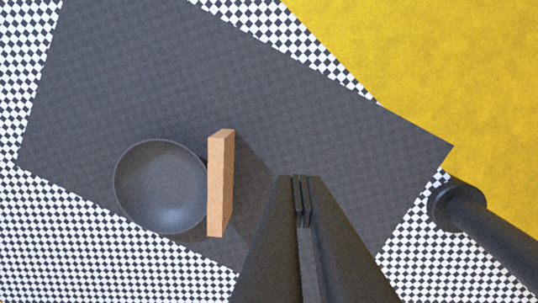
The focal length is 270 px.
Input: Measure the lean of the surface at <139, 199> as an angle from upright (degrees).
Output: 53
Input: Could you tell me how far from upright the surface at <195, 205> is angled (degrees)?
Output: 53
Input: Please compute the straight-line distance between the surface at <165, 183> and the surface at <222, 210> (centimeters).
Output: 14.7
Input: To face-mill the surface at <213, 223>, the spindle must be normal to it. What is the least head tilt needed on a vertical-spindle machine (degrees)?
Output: 0
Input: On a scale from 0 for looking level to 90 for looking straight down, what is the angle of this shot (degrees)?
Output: 77
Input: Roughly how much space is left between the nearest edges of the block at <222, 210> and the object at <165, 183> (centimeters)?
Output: 0.6
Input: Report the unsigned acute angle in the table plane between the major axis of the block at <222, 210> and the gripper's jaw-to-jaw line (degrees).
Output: 88
